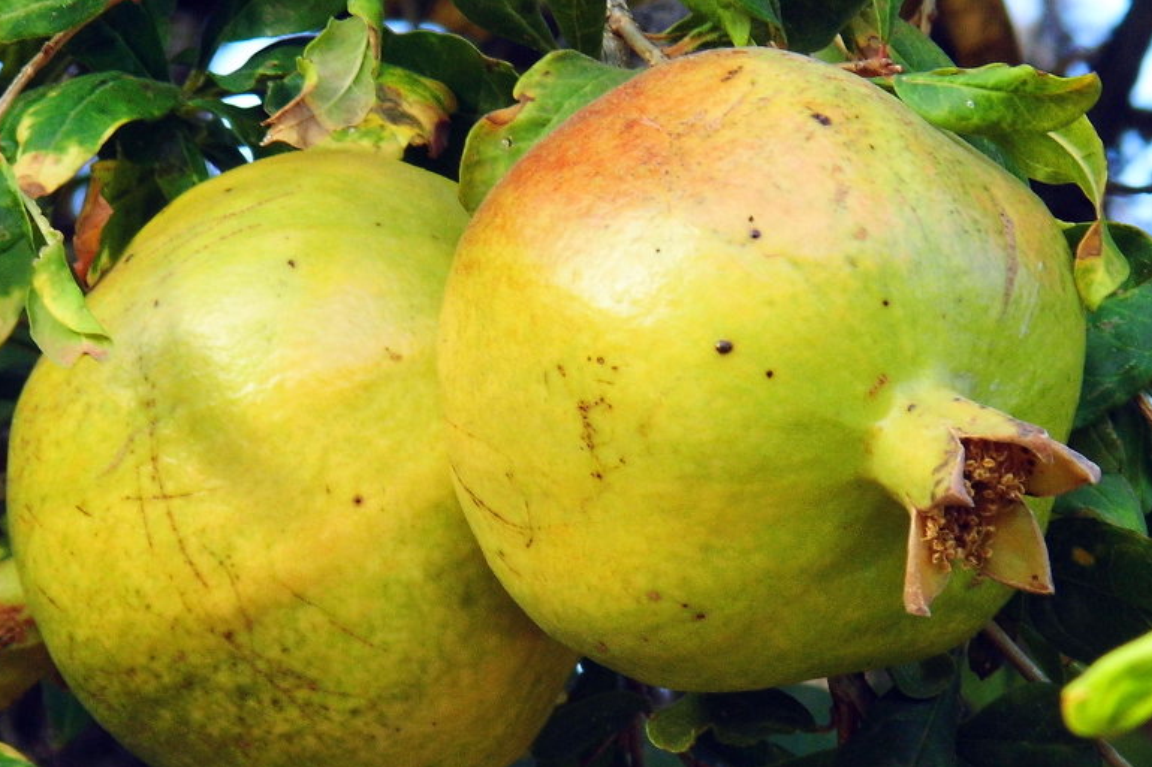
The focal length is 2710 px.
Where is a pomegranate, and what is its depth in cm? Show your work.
Pixel: (757, 377)
Edge pixels: (449, 284), (1097, 474)
Span in the image = sqrt((1097 - 449)^2 + (474 - 284)^2) = 675 px
Real span: about 8.3 cm
Distance from the camera = focal length * real span / span in the image = 2710 * 8.3 / 675 = 33.3 cm
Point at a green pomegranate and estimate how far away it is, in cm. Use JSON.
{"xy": [277, 506], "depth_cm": 36.9}
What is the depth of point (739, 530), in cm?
33.1
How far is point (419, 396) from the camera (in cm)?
37.3
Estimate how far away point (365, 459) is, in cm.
37.0
